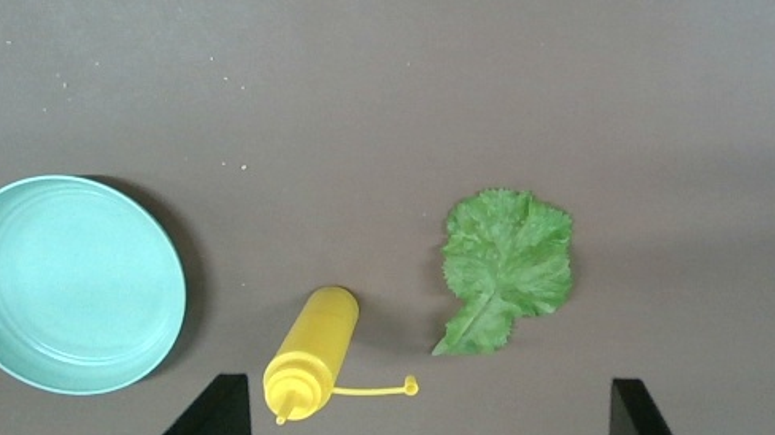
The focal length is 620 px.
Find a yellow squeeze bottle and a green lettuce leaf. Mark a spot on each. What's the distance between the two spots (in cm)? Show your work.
Yellow squeeze bottle: pixel (299, 380), depth ≈ 40.6 cm
Green lettuce leaf: pixel (507, 248), depth ≈ 53.6 cm
Difference across the image ≈ 16.1 cm
Depth difference = 53.6 - 40.6 = 13.0 cm
Straight-line distance = sqrt(difference across the image^2 + depth difference^2) = sqrt(16.1^2 + 13.0^2) = 20.7 cm
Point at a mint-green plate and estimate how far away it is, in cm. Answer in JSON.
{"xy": [77, 296], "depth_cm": 54.9}
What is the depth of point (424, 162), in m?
0.54
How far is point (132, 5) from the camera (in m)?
0.51
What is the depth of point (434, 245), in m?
0.55
